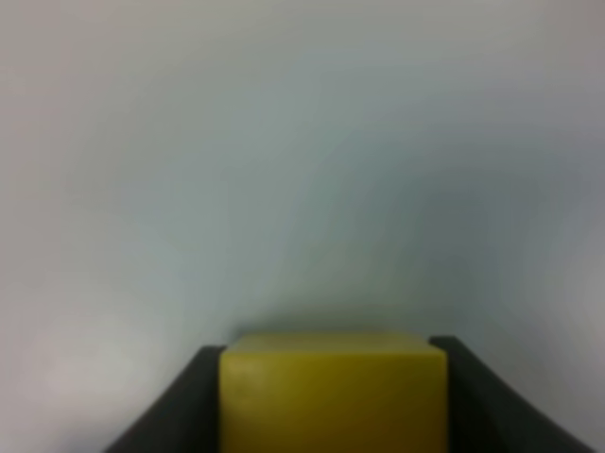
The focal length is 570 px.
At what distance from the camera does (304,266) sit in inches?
5.47

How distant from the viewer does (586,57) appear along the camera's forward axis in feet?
0.502

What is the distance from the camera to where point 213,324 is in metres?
0.135

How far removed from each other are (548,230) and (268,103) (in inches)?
3.04

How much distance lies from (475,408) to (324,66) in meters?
0.088

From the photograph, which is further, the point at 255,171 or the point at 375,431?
the point at 255,171

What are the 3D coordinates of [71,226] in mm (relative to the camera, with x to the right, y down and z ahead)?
(-54, 0, 134)

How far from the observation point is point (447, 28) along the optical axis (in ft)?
0.492

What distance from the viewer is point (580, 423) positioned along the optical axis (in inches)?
4.36

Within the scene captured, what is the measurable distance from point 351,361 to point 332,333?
31 mm

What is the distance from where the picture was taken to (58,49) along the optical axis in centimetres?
13.9

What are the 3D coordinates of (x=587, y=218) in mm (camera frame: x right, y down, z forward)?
(72, -2, 148)

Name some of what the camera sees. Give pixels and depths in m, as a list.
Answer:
- yellow cube (333, 397): 0.105 m

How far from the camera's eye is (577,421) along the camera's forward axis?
11.2 centimetres

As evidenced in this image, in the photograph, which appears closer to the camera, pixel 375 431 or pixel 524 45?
pixel 375 431

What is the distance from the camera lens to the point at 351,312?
0.139 metres

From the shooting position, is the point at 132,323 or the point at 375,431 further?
the point at 132,323

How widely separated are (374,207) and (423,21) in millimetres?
50
